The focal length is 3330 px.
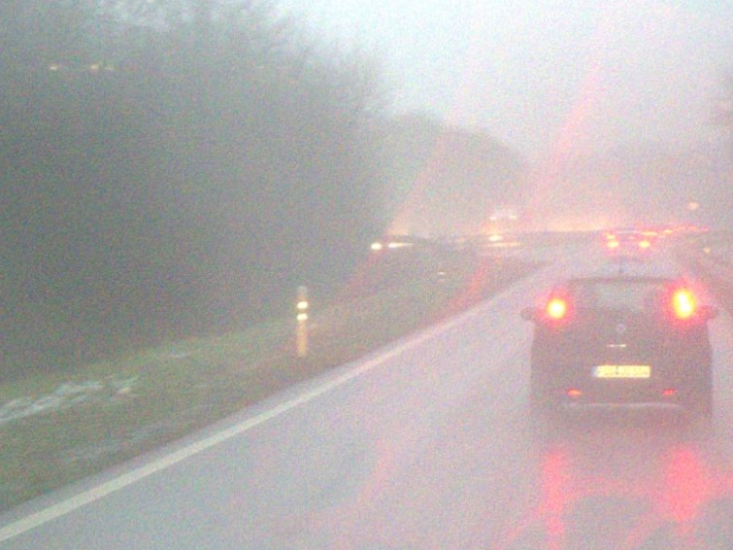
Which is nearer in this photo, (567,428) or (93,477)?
(93,477)

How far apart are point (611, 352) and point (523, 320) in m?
0.83

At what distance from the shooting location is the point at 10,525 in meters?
19.7

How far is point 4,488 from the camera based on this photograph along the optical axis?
2336cm

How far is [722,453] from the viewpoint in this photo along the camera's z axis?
29594mm

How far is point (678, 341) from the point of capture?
2968 centimetres

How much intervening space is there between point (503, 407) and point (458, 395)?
16.1 inches

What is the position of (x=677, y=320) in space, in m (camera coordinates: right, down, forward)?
(2.77, 0.40, 29.83)

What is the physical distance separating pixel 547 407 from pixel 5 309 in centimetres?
2026

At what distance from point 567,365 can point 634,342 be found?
2.06ft

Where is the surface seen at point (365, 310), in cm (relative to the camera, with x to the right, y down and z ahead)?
(-2, 48, 4560)

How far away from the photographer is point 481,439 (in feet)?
97.8

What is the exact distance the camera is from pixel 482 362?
2993 centimetres

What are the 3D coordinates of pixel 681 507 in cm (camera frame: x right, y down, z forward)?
(278, 205, 2965)

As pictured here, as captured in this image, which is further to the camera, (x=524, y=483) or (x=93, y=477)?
(x=524, y=483)

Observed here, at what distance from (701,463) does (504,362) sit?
6.43ft

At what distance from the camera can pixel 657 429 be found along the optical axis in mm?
29659

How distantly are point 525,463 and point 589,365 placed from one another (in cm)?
104

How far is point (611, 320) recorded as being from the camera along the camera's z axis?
29.8 meters

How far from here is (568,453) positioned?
29671 mm
